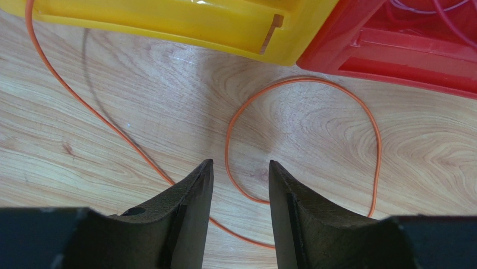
<question>which direction does the red plastic bin at pixel column 383, row 43 need to go to line up with the gripper, right or left as seen in the picture?</question>
<answer>left</answer>
<question>What horizontal direction, left or right, takes the red plastic bin at pixel column 383, row 43 to the yellow tray at pixel column 264, row 30 in this picture?</question>
<answer>left</answer>
<question>If the gripper were moved 20 mm forward, would its fingertips pass beyond the yellow tray at pixel column 264, row 30?</question>
<answer>yes</answer>
